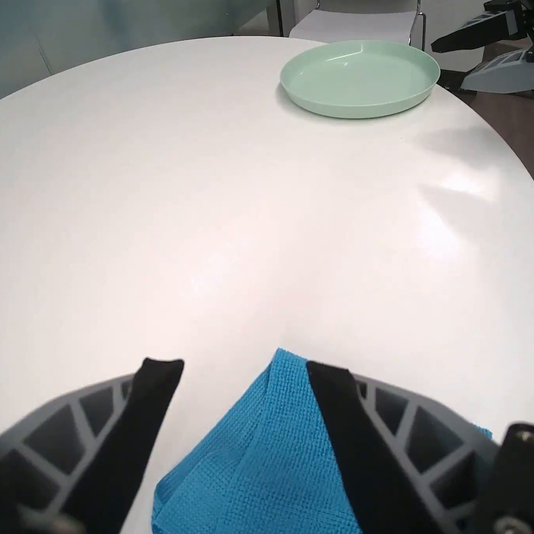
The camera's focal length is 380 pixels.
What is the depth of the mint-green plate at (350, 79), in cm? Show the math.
Actual size: about 18.2 cm
Opposite edges: (281, 82), (439, 75)
Apparent size = sqrt((439 - 281)^2 + (82 - 75)^2) = 158 px
Depth = focal length * actual size / apparent size = 380 * 18.2 / 158 = 43.8 cm
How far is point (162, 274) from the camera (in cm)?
29.9
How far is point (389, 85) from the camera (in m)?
0.432
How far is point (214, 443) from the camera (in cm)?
20.1
